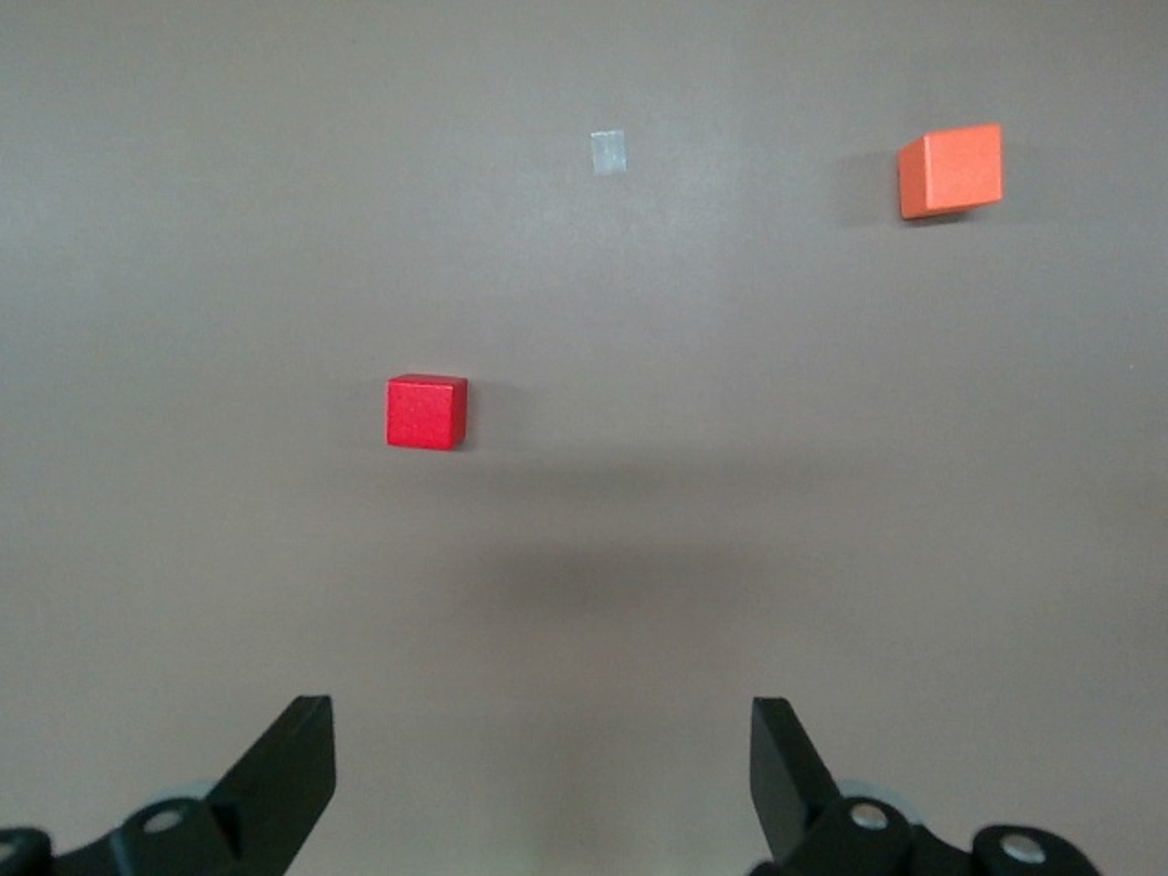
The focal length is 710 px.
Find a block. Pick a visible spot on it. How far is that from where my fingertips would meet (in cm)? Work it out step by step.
Where the fingertips would meet: at (545, 713), depth: about 16.4 cm
Block: at (951, 168), depth: about 47.2 cm
Forward = object depth - fingertip depth = 47.2 - 16.4 = 30.8 cm
Right of the fingertips: about 25.4 cm
Down from the fingertips: about -24.9 cm
Distance = sqrt(forward^2 + right^2 + down^2) = sqrt(30.8^2 + 25.4^2 + (-24.9)^2) = 47.1 cm
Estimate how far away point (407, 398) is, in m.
0.51
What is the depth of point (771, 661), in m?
0.58
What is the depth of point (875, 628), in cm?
57.1
